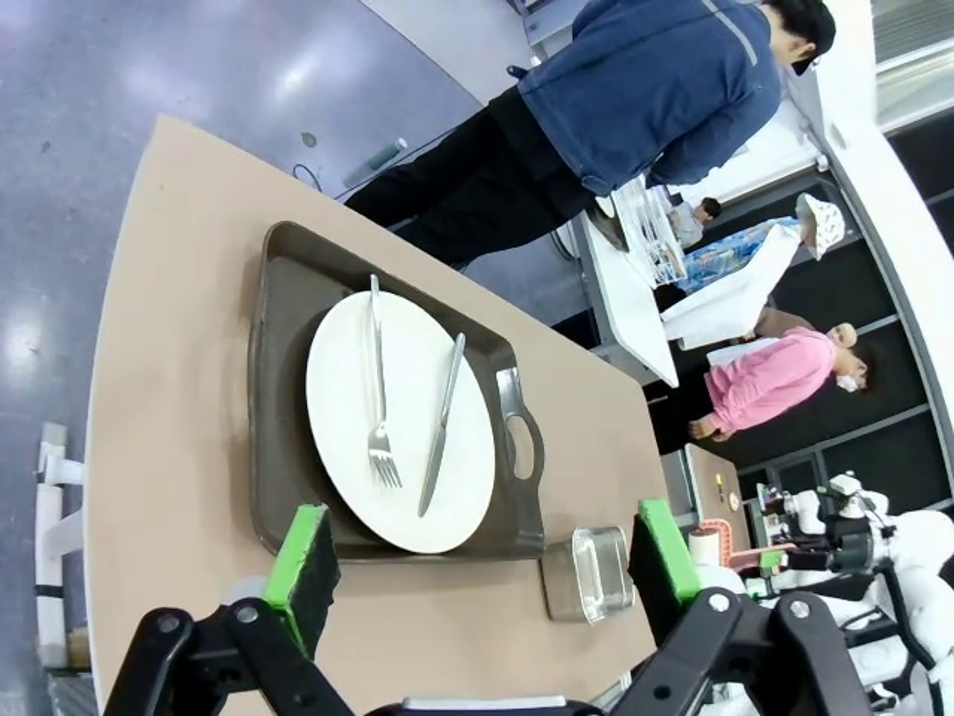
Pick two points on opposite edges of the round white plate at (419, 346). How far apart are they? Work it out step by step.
Physical size ≈ 24.9 cm
Opposite edges: (353, 294), (446, 549)
Size in pixels = √((446 − 353)² + (549 − 294)²) = 271 px
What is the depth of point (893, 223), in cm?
340.0
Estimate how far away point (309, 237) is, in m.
0.46
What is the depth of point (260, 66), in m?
1.91
